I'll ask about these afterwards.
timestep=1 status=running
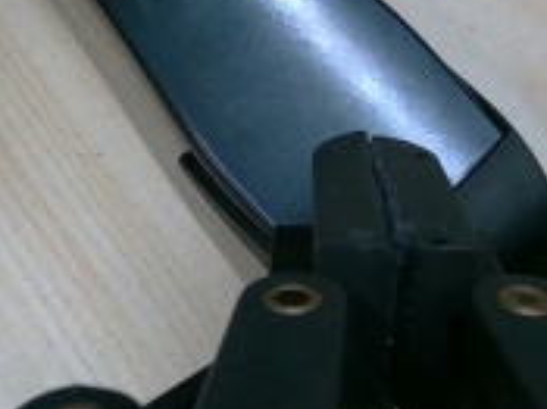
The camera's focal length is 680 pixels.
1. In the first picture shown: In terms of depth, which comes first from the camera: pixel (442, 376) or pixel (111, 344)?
pixel (442, 376)
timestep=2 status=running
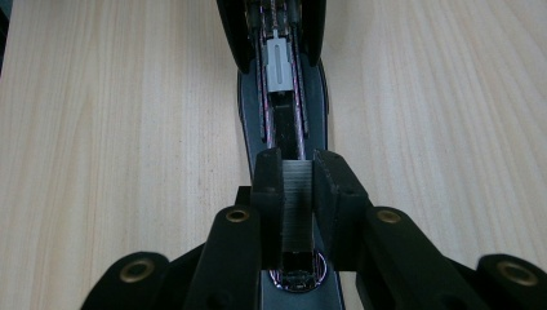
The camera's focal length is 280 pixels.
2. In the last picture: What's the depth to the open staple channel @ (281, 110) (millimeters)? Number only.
139
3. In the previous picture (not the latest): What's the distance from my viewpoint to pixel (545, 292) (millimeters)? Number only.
71
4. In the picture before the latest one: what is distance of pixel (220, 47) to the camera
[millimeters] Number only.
126
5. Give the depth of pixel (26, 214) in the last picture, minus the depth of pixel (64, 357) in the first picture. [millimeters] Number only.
51
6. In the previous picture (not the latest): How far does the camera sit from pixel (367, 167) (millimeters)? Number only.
90
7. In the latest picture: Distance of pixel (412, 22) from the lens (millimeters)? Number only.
184
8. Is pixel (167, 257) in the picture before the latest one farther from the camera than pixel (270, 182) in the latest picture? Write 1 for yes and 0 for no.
1
